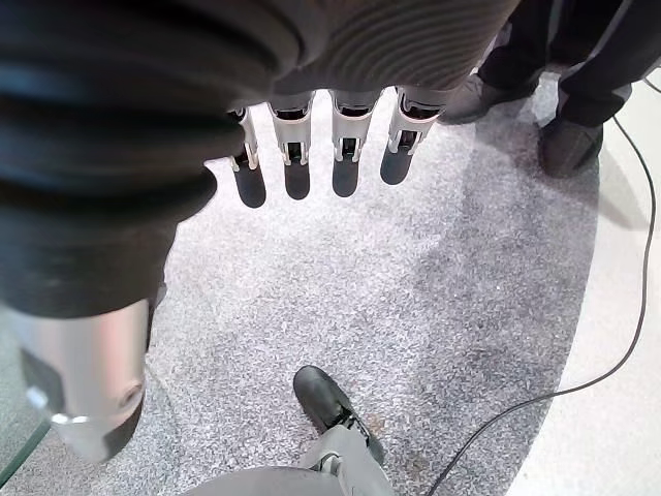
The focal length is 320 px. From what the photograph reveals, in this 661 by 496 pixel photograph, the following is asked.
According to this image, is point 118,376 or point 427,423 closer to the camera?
point 118,376

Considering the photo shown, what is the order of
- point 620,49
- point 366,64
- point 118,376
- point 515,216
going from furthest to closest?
point 515,216 → point 620,49 → point 366,64 → point 118,376

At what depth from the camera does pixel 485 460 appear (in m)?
0.54

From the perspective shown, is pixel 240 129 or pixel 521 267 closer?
pixel 240 129

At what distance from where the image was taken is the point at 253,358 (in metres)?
0.62

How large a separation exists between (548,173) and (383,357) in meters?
0.60

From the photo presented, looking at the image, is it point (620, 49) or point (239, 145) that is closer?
point (239, 145)

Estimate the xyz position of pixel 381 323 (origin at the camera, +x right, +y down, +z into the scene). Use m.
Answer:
(0.128, 0.110, 0.636)

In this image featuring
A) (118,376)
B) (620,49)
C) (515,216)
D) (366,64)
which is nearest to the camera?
(118,376)

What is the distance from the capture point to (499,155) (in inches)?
31.55

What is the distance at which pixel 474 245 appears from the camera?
70.0cm

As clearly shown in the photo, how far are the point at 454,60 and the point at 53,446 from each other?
78.1cm

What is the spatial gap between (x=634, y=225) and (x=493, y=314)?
402 millimetres

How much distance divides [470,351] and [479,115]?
2.046ft

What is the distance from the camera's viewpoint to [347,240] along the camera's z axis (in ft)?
2.34

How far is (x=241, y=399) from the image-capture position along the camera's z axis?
59.0 cm

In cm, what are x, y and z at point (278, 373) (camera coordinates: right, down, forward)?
(-7.0, 19.7, 60.6)

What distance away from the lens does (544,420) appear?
56.1 centimetres

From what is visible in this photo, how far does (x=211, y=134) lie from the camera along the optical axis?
0.199 feet

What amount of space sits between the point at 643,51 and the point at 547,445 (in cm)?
65.7

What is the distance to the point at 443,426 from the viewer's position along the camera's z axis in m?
0.56

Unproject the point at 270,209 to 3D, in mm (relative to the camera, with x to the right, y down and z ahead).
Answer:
(-105, -133, 749)

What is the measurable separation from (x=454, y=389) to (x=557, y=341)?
0.22 metres
